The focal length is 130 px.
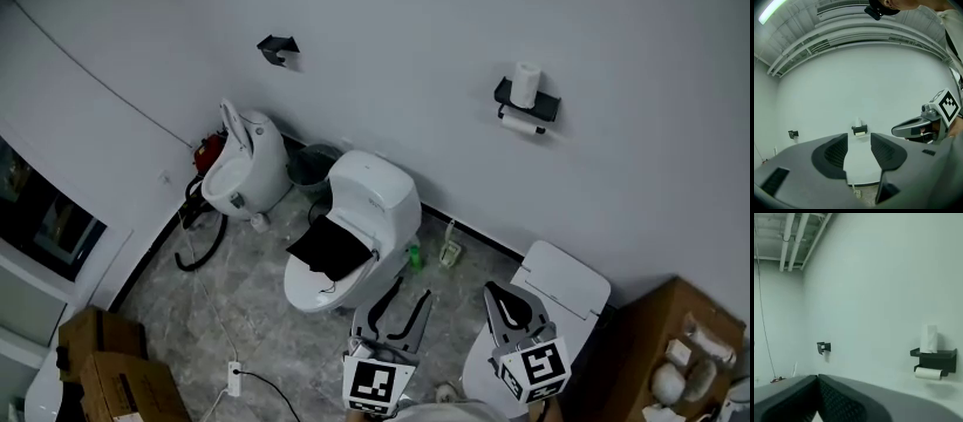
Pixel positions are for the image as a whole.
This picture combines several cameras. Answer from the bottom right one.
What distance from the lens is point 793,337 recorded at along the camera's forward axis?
6.752ft

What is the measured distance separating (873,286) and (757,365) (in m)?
2.19

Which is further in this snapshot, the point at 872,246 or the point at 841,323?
the point at 841,323

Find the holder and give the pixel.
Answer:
(934, 356)

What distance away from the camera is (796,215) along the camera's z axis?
52.55 inches

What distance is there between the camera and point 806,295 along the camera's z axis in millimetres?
2151

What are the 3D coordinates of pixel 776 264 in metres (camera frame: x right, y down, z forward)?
(-1.602, -1.092, 2.080)

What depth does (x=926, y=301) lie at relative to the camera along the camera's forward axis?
580mm

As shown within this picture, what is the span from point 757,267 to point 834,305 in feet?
6.46

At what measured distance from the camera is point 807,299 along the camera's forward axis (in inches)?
82.28

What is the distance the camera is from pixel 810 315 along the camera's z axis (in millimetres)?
1948

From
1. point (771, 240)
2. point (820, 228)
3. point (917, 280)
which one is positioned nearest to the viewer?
point (917, 280)

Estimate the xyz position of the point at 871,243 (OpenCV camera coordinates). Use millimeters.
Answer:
(112, -500, 828)

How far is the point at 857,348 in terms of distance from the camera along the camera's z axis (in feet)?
3.23

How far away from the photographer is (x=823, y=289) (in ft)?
4.92

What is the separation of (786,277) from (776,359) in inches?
62.94

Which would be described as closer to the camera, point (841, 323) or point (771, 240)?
point (841, 323)

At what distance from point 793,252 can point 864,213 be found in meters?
1.38
